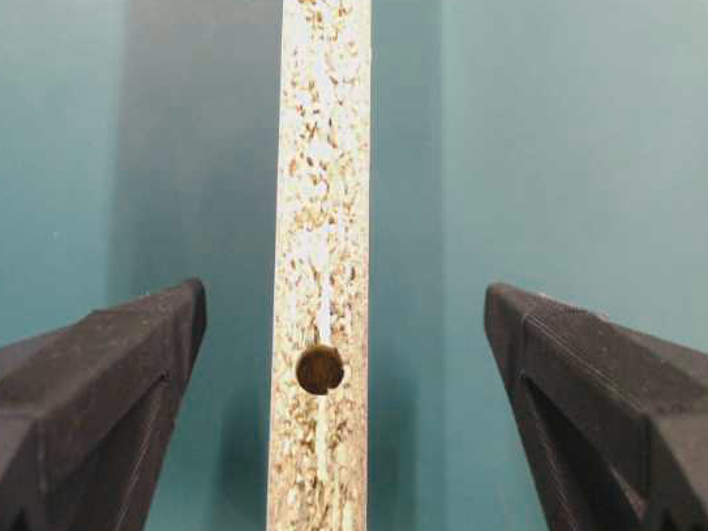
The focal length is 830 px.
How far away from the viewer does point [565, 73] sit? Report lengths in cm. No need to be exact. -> Roughly 20 cm.
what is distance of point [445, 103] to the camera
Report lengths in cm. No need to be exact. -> Roughly 19 cm.
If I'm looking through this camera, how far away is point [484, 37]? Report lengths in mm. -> Roughly 197 mm.
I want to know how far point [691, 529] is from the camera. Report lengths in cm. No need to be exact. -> Roughly 8 cm.
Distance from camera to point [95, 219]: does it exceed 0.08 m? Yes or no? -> Yes.
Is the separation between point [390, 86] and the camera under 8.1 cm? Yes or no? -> No.
